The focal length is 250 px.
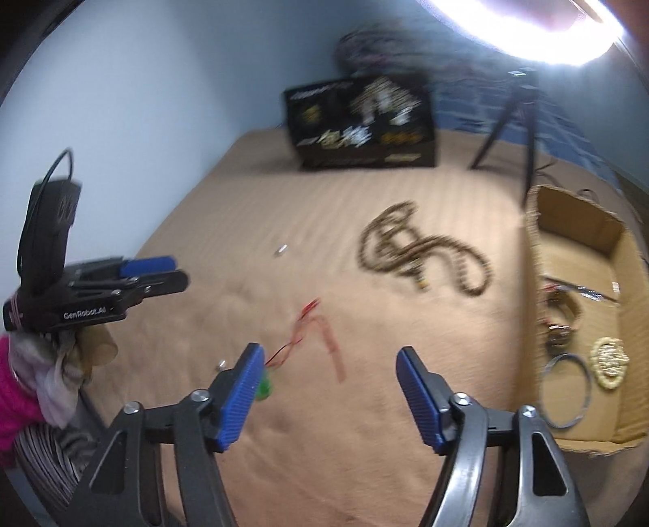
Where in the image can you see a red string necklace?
(295, 339)

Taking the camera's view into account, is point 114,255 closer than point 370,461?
No

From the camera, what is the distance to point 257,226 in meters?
0.352

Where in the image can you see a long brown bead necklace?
(421, 256)

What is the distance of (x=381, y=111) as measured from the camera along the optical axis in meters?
0.297

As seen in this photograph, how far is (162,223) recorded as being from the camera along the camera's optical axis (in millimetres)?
464

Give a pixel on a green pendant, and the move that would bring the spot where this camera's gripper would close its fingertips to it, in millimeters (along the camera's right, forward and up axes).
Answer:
(265, 387), offset (-58, 86, -64)

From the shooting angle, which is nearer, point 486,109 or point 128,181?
point 128,181

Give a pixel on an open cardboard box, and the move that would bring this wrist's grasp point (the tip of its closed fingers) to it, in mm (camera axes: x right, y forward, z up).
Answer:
[539, 251], offset (175, 20, 61)

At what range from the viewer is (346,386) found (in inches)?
7.85

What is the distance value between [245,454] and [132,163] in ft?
1.839

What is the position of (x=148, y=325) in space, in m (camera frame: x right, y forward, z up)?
(-0.272, 0.305, -0.068)

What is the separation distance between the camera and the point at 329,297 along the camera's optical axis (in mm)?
254

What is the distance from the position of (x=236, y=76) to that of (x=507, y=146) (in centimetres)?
69.0

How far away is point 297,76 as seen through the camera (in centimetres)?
66.1

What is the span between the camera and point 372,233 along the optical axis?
287 mm

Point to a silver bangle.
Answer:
(565, 389)

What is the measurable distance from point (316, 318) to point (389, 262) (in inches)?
3.78

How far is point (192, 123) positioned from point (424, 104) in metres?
0.514

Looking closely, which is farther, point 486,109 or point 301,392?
point 486,109

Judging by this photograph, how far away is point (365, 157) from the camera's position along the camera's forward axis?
0.353 meters

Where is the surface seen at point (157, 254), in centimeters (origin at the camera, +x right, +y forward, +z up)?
(-32.4, 39.8, 5.2)
